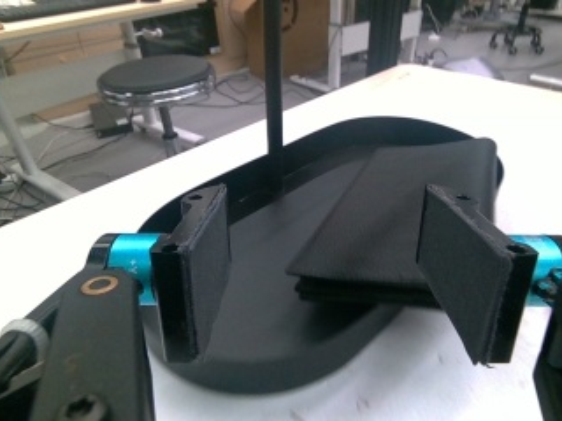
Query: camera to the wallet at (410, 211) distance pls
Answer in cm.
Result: ~21.7cm.
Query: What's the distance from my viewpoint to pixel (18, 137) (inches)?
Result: ~56.0in.
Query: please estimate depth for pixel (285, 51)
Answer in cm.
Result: ~242.9cm.
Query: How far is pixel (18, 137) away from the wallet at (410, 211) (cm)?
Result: ~162.0cm.
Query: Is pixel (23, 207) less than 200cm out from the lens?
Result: Yes.
